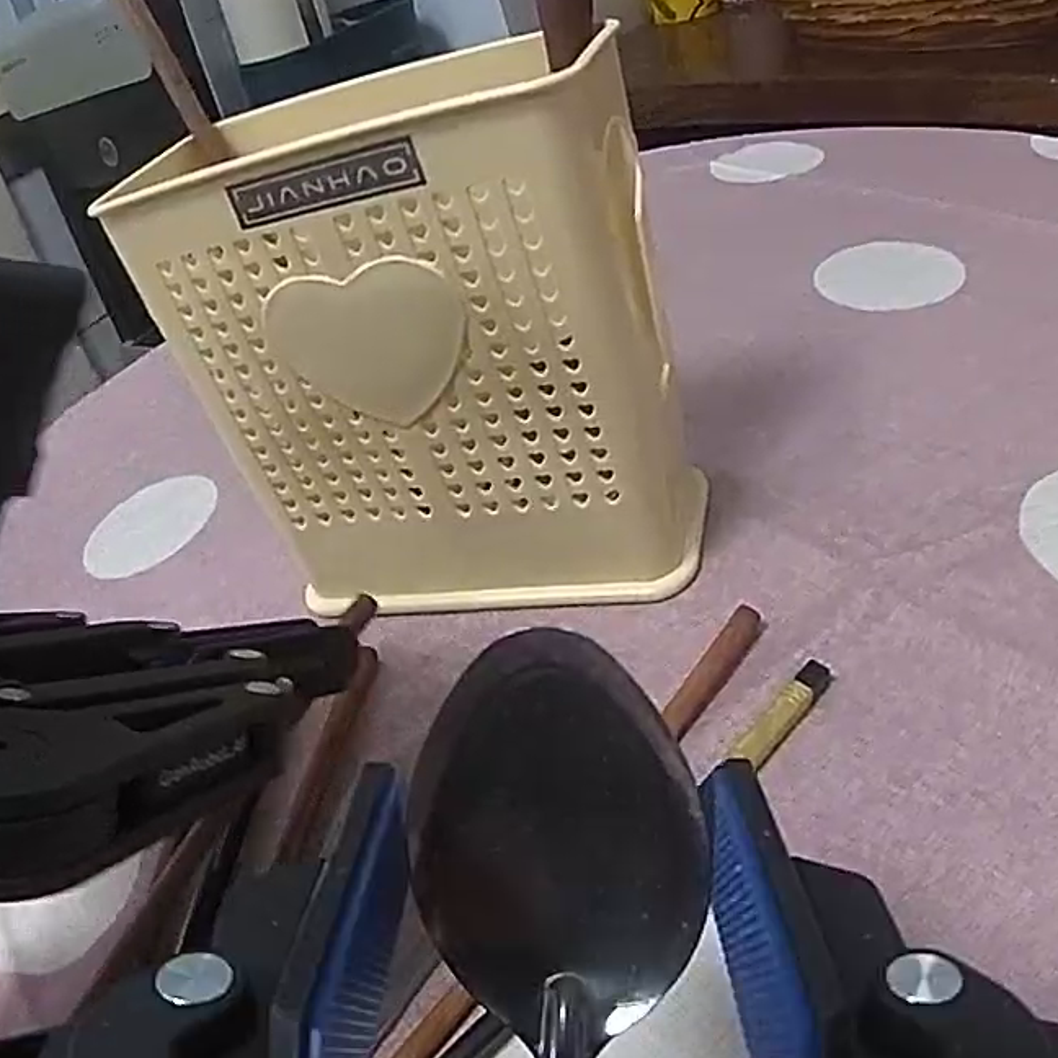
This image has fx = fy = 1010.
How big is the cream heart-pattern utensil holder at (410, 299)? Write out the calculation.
Real size ~ 16.8 cm
Edge pixels: (346, 84), (450, 607)
Size in the image = sqrt((450 - 346)**2 + (607 - 84)**2) = 533 px
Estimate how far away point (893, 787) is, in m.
0.224
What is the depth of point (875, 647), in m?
0.260
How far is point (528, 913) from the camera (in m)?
0.119
